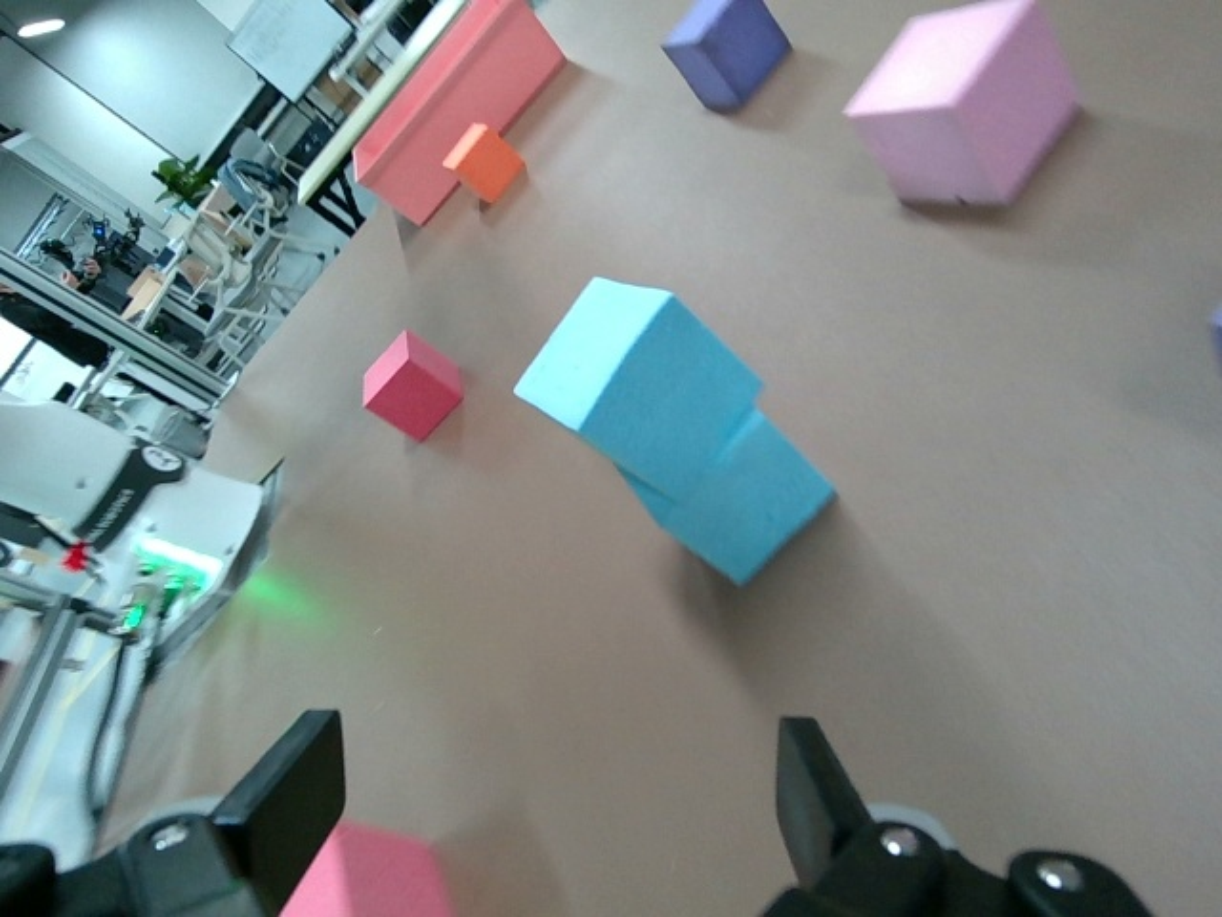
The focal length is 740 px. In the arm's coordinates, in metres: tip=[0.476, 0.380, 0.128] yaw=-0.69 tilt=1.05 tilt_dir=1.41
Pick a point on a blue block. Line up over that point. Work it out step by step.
Blue block: at (631, 373)
Going straight down, the gripper lands at: (857, 847)
Error right in the picture: about 0.004 m
Error up in the picture: about 0.134 m
Picture right, in the arm's axes = (cos(yaw), sin(yaw)) = (cos(-0.69), sin(-0.69)) = (0.771, -0.637)
Picture up, in the arm's axes = (-sin(yaw), cos(yaw)) = (0.637, 0.771)
Move = error right * picture right + error up * picture up = 0.004 * (0.771, -0.637) + 0.134 * (0.637, 0.771) = (0.088, 0.101) m
New position = tip + move = (0.476, 0.380) + (0.088, 0.101) = (0.564, 0.481) m
Length of the move = sqrt(0.088^2 + 0.101^2) = 0.134 m
Lined up to begin with (within 0.02 m)? 0.134 >= 0.02, so no
